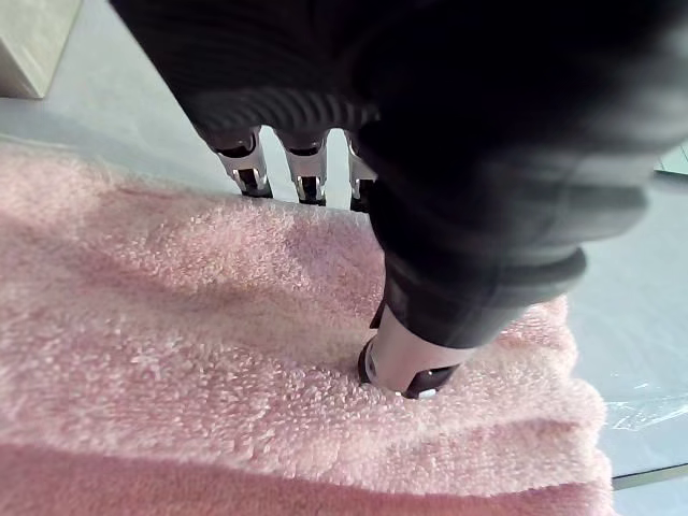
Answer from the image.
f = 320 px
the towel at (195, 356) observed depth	10 cm
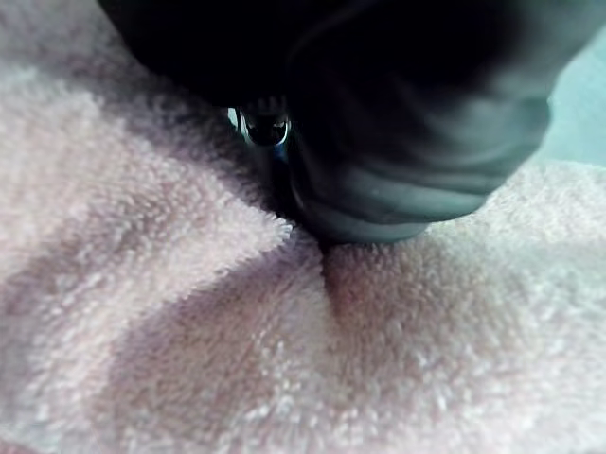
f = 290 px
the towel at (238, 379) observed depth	7 cm
